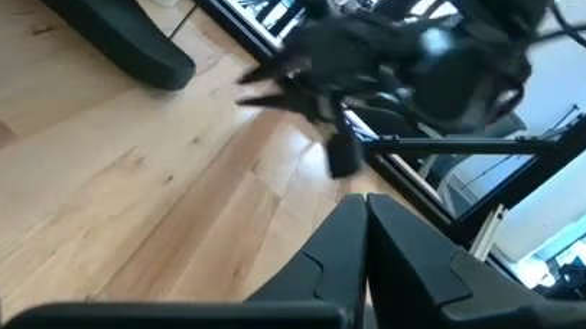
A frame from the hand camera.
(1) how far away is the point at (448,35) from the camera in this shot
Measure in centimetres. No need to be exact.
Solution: 34 cm
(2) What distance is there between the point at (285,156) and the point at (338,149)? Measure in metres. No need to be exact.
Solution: 0.19 m
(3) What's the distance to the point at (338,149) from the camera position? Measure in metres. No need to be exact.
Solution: 0.39 m
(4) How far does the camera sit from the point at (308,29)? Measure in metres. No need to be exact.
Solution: 0.38 m
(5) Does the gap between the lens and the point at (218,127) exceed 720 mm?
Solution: no
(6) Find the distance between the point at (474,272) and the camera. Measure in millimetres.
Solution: 66 mm
